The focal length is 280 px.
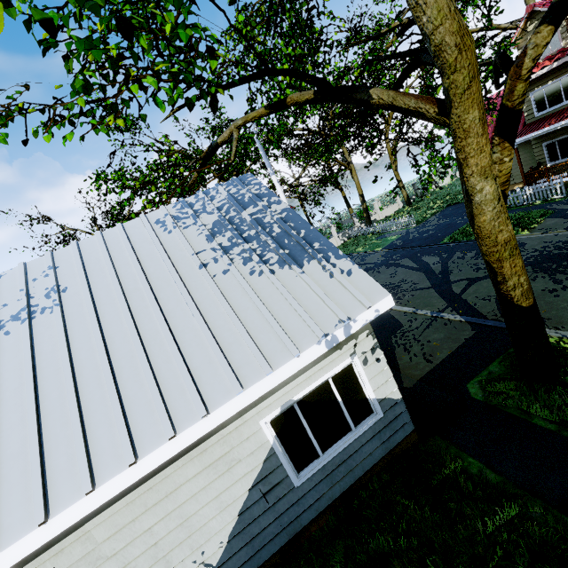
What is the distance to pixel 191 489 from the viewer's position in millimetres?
4145

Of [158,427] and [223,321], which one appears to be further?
[223,321]

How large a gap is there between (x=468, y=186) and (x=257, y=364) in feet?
14.6

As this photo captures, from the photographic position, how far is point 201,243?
577 cm

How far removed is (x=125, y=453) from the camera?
3.46 meters

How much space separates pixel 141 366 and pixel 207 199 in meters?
4.03

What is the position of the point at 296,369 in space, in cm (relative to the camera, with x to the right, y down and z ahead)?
(19, 125, 414)

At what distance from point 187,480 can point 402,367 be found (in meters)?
6.19

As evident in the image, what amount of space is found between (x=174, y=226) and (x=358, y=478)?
6.14 metres

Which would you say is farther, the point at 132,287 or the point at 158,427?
the point at 132,287

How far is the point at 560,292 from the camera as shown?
8227 mm

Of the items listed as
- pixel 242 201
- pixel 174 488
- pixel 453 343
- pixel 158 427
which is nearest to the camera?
pixel 158 427

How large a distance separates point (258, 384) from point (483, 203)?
4573 mm

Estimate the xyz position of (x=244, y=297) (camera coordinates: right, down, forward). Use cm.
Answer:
(-68, 24, 486)

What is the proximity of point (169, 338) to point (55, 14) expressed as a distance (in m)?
3.87

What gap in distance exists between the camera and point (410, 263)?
53.5 ft

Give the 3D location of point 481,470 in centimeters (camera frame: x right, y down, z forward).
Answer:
(319, 302, 459)

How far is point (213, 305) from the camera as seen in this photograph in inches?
189

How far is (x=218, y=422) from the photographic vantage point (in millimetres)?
3771

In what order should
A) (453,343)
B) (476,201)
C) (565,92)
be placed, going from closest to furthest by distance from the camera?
(476,201) → (453,343) → (565,92)

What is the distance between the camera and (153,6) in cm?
269

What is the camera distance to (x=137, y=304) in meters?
4.91
